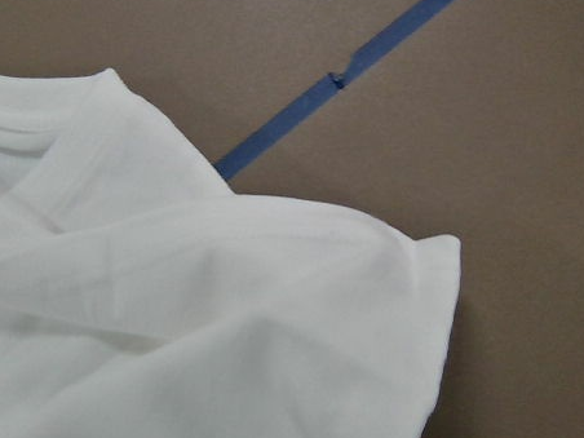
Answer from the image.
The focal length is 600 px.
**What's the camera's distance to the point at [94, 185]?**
26.4 centimetres.

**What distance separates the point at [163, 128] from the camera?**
26.9 centimetres.

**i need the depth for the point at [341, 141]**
27.8 centimetres.

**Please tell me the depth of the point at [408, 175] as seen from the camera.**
26.7 centimetres.

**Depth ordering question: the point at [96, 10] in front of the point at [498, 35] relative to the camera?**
No.

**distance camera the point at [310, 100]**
28.6 centimetres.

